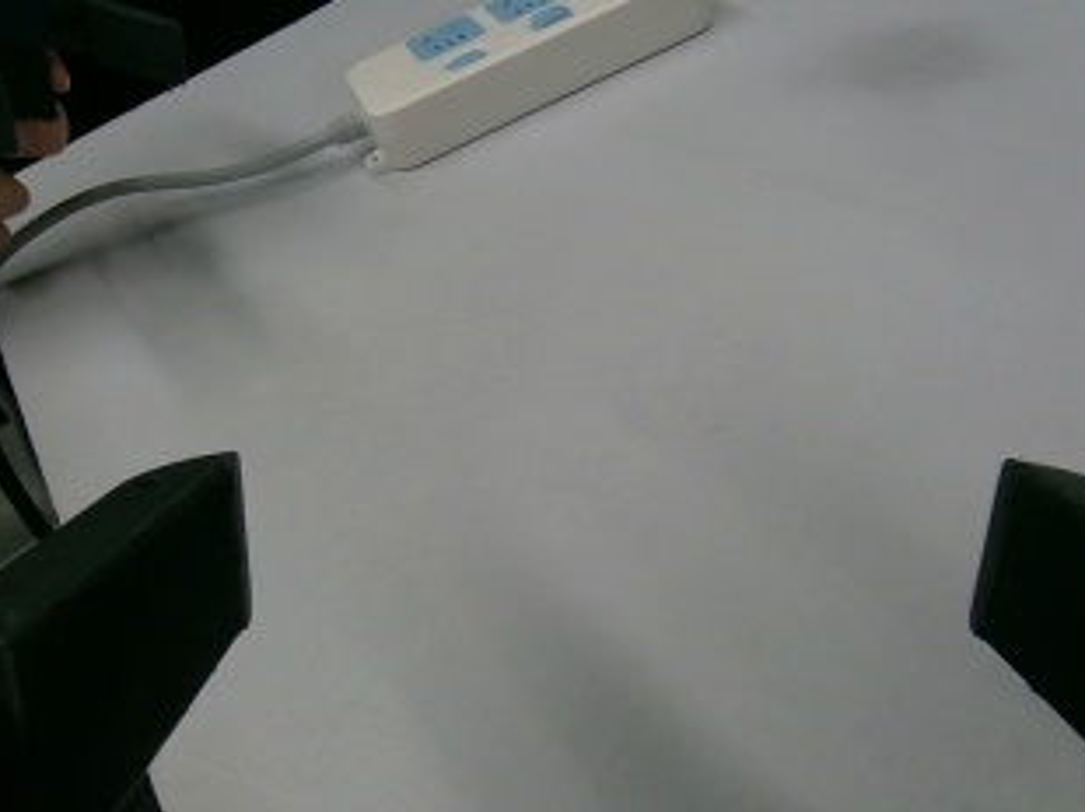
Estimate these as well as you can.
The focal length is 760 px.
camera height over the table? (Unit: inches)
Approx. 6.3 inches.
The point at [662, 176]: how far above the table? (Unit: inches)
Approx. 0.0 inches.
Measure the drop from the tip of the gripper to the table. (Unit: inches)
Approx. 2.8 inches.
